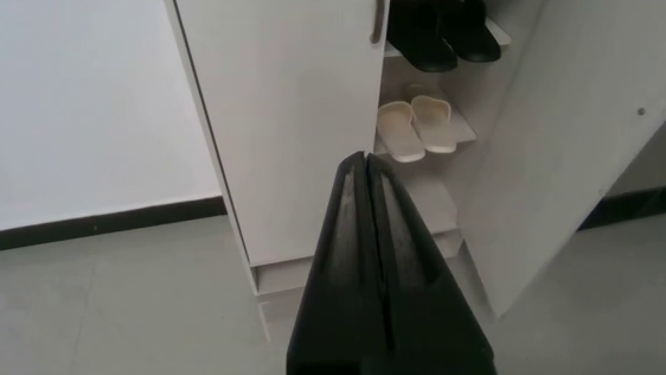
Check: the cream slippers at (418, 127) nearer than 50 cm to camera? (yes/no)
=> No.
Range to the point at (593, 53)? Round it.
=> Its depth is about 49 cm.
Give the depth of the point at (648, 262) relative to the camera. Round it.
=> Looks like 101 cm.
